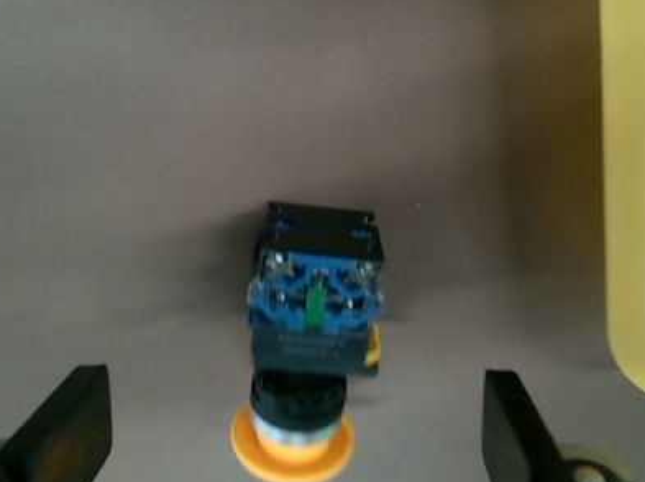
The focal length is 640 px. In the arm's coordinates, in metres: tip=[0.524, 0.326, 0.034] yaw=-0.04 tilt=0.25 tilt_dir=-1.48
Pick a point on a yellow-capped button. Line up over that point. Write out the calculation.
Yellow-capped button: pixel (309, 323)
Where the gripper would land: (304, 360)
Offset right in the picture ~ 0.002 m
Offset up in the picture ~ 0.011 m
Picture right, in the arm's axes = (cos(yaw), sin(yaw)) = (cos(-0.04), sin(-0.04)) = (0.999, -0.040)
Picture up, in the arm's axes = (-sin(yaw), cos(yaw)) = (0.040, 0.999)
Move = offset right * picture right + offset up * picture up = 0.002 * (0.999, -0.040) + 0.011 * (0.040, 0.999) = (0.002, 0.011) m
Target = tip + move = (0.524, 0.326) + (0.002, 0.011) = (0.526, 0.337) m
Length of the move = sqrt(0.002**2 + 0.011**2) = 0.011 m
Lined up before the move (within 0.02 m)? 0.011 < 0.02, so yes
